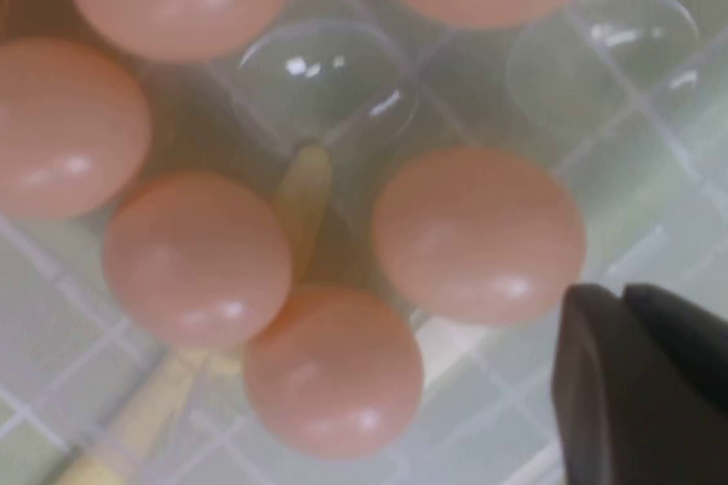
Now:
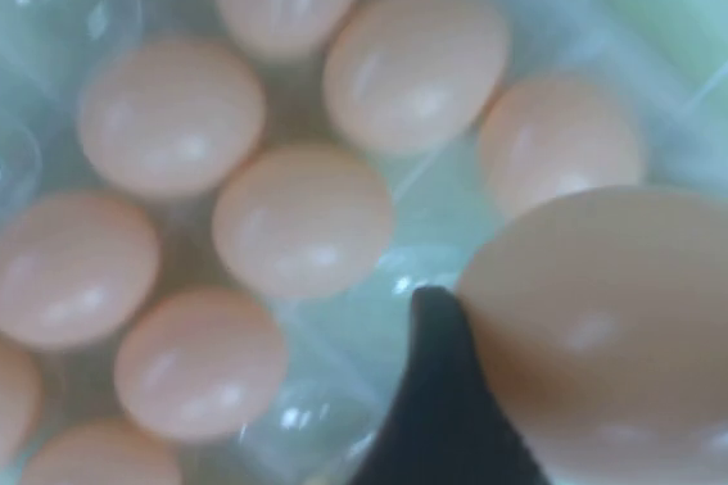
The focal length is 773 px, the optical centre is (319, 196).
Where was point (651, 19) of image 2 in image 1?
out of view
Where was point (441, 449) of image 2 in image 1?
on the gripper
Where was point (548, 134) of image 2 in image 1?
out of view
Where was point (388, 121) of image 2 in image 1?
out of view
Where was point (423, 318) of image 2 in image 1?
on the gripper
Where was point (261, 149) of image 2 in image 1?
out of view
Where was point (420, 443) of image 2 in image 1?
on the gripper
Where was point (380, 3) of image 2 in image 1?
out of view
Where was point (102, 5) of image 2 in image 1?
out of view
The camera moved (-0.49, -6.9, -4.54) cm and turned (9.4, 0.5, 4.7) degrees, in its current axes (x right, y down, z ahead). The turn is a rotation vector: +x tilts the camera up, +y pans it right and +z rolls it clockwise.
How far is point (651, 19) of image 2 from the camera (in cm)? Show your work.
Match in image 1: out of view, so can't triangulate
Depth by eye ≈ 23.4 cm
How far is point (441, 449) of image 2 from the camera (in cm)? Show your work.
Match in image 1: it moves with the camera, so can't triangulate
Depth by eye ≈ 7.2 cm
